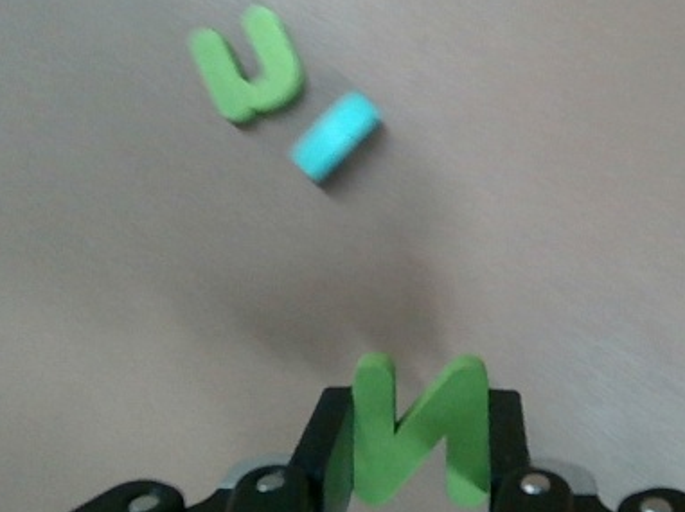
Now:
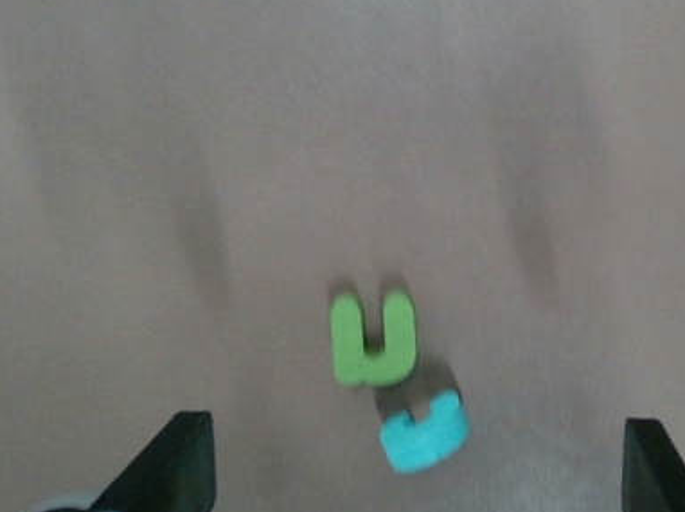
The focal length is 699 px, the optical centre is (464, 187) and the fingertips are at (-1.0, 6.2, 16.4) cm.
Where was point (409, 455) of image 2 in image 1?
[317, 146]
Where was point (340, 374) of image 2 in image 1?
[224, 108]
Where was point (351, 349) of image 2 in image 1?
[226, 79]
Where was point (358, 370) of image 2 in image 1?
[242, 99]
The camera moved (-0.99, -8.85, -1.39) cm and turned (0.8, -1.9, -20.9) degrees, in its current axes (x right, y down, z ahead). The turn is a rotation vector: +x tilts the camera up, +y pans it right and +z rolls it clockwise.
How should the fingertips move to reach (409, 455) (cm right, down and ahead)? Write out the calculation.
Same point in image 1: (317, 146)
Lens distortion: small
Without the rotation = (317, 146) rotated by (-0.8, 1.9, 20.9) degrees = (363, 111)
Parallax in y = 111 - 455 = -344 px
Pixels from centre = 111 - 187 = -76 px
Depth = (focal length * move down - pixels from centre * move ahead) / parallax = (699 * (-8.85) - (-76) * (-1.39)) / (-344) = (-6186.15 - 105.64) / (-344) = -6291.79 / (-344) = 18.3 cm
Right of the camera = (x - centre x) * depth / focal length = (409 - 464) * 18.3 / 699 = -1.4 cm
Down from the camera = (y - centre y) * depth / focal length = (455 - 187) * 18.3 / 699 = 7.0 cm
Offset = (right, down, depth) - fingertips = (-1.4, 7.0, 18.3) - (-1.0, 6.2, 16.4) = (-0.4, 0.8, 1.9) cm
Would the fingertips close on that exact spot? no
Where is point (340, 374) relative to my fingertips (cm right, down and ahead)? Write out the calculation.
Same point in image 1: (224, 108)
Lens distortion: small
Without the rotation = (224, 108) rotated by (-0.8, 1.9, 20.9) degrees = (291, 43)
Parallax in y = 43 - 374 = -331 px
Pixels from centre = 43 - 187 = -144 px
Depth = (focal length * move down - pixels from centre * move ahead) / parallax = (699 * (-8.85) - (-144) * (-1.39)) / (-331) = (-6186.15 - 200.16) / (-331) = -6386.31 / (-331) = 19.3 cm
Right of the camera = (x - centre x) * depth / focal length = (340 - 464) * 19.3 / 699 = -3.4 cm
Down from the camera = (y - centre y) * depth / focal length = (374 - 187) * 19.3 / 699 = 5.2 cm
Offset = (right, down, depth) - fingertips = (-3.4, 5.2, 19.3) - (-1.0, 6.2, 16.4) = (-2.4, -1.0, 2.9) cm
Would the fingertips close on that exact spot? no
